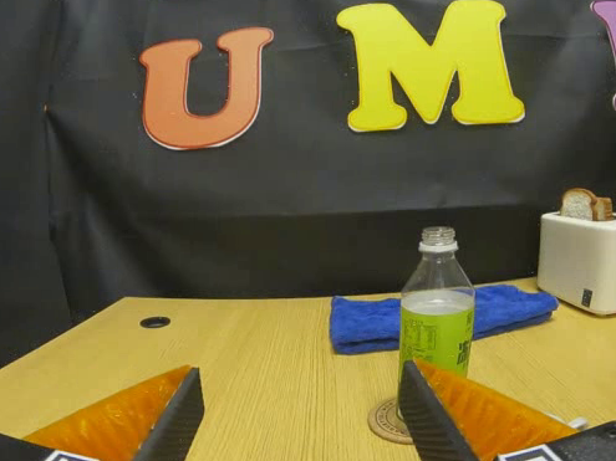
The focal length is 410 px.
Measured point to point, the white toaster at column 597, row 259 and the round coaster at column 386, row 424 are 422 mm apart.
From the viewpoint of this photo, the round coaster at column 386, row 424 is 299 mm away.
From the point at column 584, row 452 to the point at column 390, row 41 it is 737 mm.
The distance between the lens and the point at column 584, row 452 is 63 mm.
